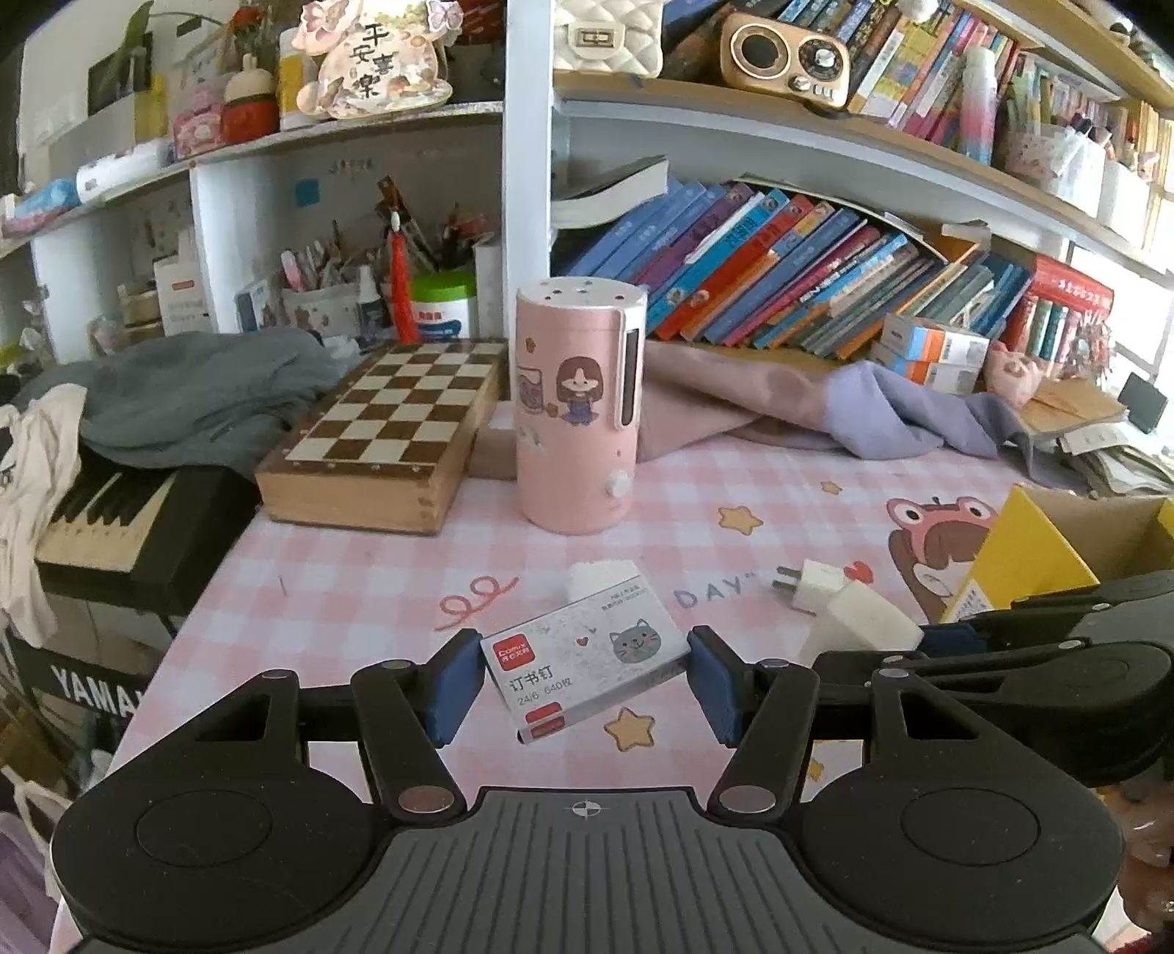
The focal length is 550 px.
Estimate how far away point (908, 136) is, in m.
0.380
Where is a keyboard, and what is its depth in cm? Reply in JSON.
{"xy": [132, 538], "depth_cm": 33.0}
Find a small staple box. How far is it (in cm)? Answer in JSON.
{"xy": [593, 654], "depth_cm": 14.0}
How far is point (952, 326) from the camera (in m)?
0.540
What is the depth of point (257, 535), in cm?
36.4
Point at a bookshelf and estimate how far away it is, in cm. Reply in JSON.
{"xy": [984, 194], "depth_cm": 45.5}
